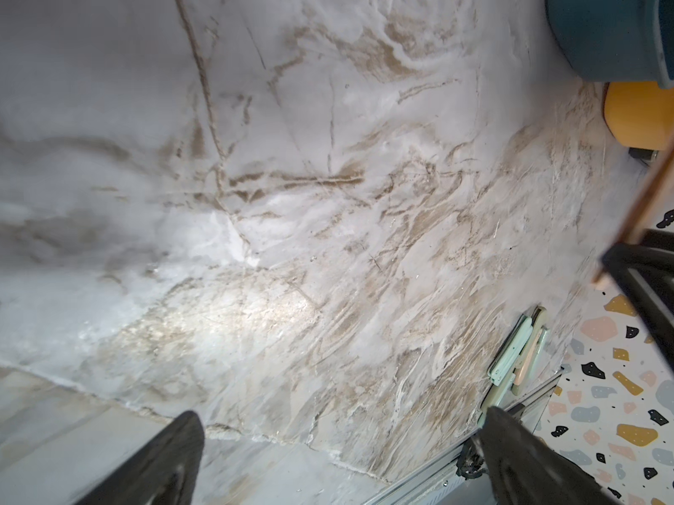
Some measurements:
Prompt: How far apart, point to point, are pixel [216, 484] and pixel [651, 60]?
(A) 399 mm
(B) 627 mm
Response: A

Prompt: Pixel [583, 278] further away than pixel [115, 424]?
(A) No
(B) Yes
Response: B

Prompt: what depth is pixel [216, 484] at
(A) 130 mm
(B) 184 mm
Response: B

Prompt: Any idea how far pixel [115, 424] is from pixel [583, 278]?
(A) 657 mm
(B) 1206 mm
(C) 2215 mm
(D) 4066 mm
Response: A

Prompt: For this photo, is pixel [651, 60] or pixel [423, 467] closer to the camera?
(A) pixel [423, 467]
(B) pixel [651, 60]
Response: B

